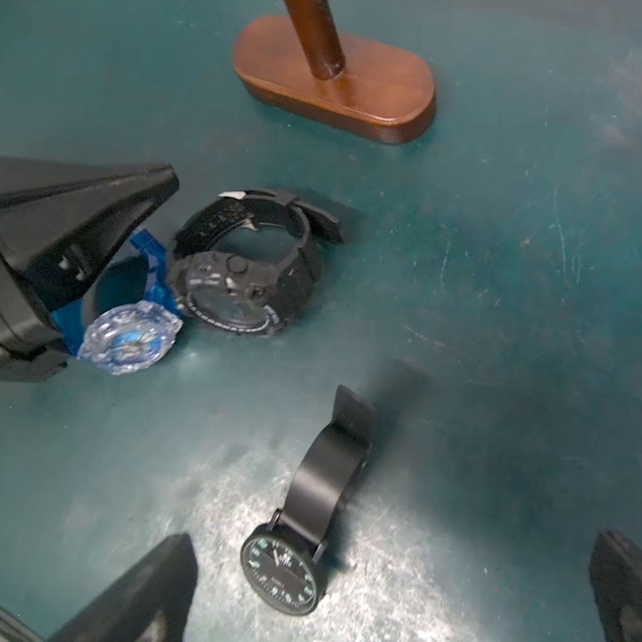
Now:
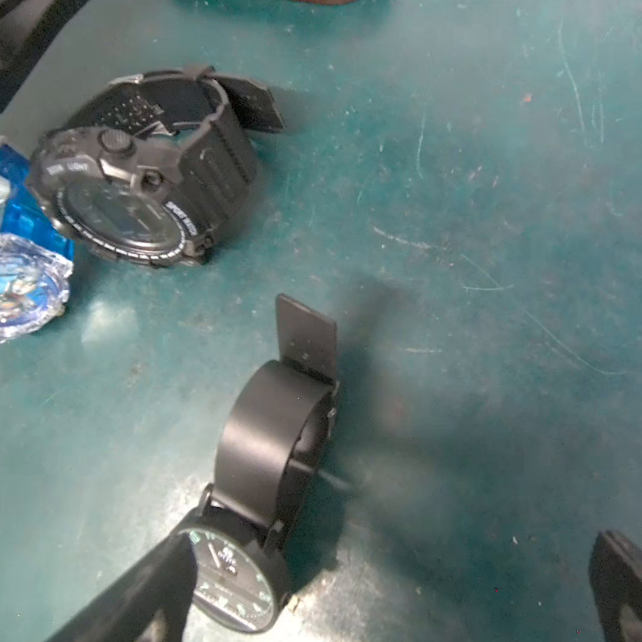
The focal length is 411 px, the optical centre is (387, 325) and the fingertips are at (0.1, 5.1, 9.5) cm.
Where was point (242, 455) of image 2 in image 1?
[307, 494]
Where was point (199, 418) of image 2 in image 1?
[262, 452]
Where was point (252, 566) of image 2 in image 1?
[304, 568]
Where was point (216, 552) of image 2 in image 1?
[277, 556]
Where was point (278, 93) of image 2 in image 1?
[342, 214]
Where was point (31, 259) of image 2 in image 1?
[159, 320]
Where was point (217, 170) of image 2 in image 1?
[298, 280]
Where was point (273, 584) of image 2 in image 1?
[317, 583]
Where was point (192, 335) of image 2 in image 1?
[262, 388]
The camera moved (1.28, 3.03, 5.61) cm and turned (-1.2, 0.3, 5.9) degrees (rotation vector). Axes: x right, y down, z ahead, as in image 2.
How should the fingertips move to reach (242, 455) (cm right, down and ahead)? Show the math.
Match in image 1: (307, 494)
Lens distortion: small
Without the rotation = (307, 494) rotated by (1.2, -0.3, -5.9) degrees = (323, 492)
Parallax in x = 323 - 242 = 81 px
Pixels from centre = 323 - 387 = -64 px
Depth = (focal length * move right - pixels from centre * move ahead) / parallax = (411 * 1.28 - (-64) * 5.61) / 81 = (526.08 - (-359.04)) / 81 = 885.12 / 81 = 10.9 cm
Right of the camera: about -3.9 cm
Down from the camera: about 3.2 cm
Offset = (right, down, depth) - fingertips = (-3.9, 3.2, 10.9) - (0.1, 5.1, 9.5) = (-4.0, -1.9, 1.4) cm
Is that point where the fingertips would close? no
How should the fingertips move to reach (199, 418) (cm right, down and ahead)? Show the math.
Match in image 1: (262, 452)
Lens distortion: small
Without the rotation = (262, 452) rotated by (1.2, -0.3, -5.9) degrees = (274, 455)
Parallax in x = 274 - 199 = 75 px
Pixels from centre = 274 - 387 = -113 px
Depth = (focal length * move right - pixels from centre * move ahead) / parallax = (411 * 1.28 - (-113) * 5.61) / 75 = (526.08 - (-633.93)) / 75 = 1160.01 / 75 = 15.5 cm
Right of the camera: about -7.1 cm
Down from the camera: about 3.3 cm
Offset = (right, down, depth) - fingertips = (-7.1, 3.3, 15.5) - (0.1, 5.1, 9.5) = (-7.2, -1.8, 6.0) cm
Is that point where the fingertips would close? no
